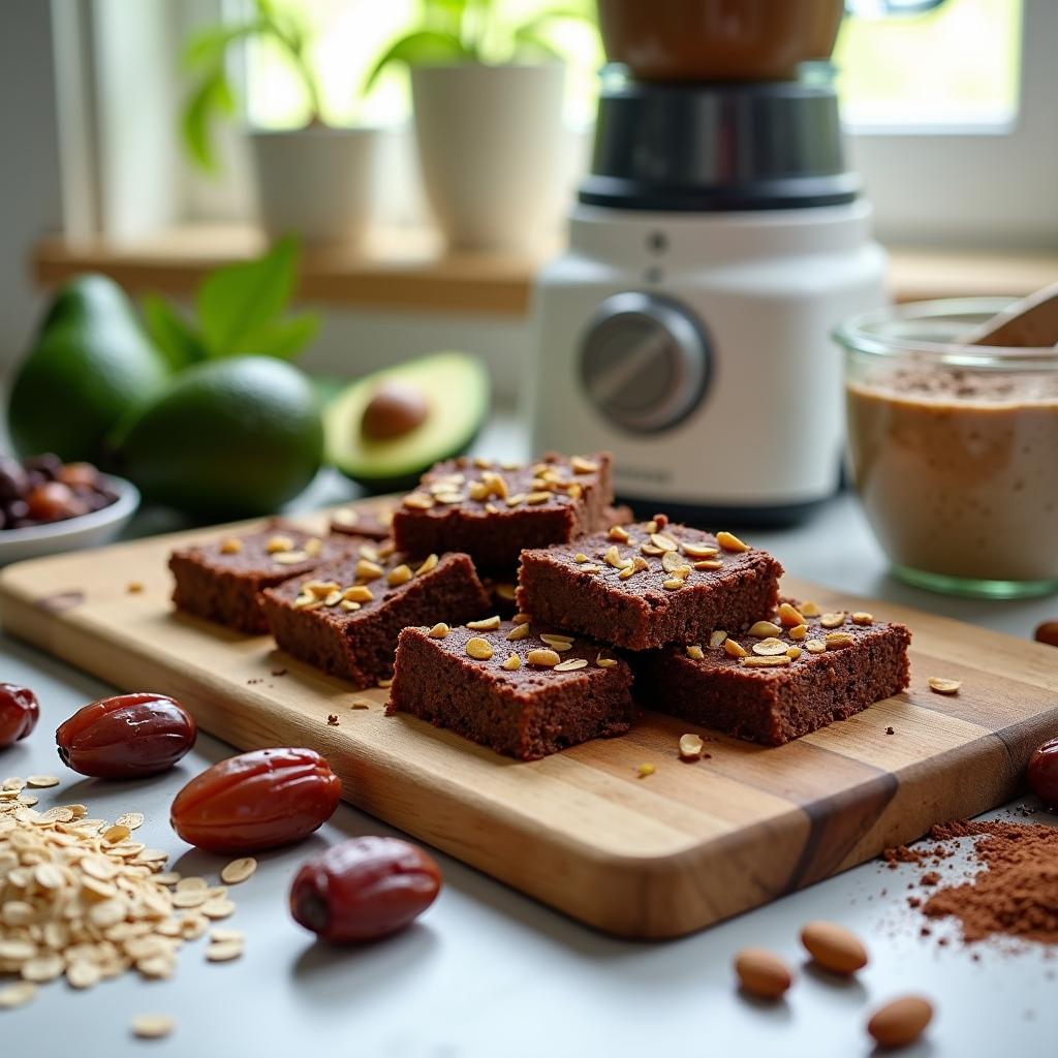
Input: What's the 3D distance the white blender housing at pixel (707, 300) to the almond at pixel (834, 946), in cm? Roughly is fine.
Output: My estimate is 35 centimeters.
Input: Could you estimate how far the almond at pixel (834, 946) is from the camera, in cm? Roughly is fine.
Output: 64 centimeters.
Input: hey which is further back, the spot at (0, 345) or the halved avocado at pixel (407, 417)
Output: Farther: the spot at (0, 345)
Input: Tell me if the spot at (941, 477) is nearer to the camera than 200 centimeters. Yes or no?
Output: Yes
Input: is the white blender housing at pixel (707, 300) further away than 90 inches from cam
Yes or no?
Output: No
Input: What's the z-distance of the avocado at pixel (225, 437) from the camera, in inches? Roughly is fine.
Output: 37 inches.
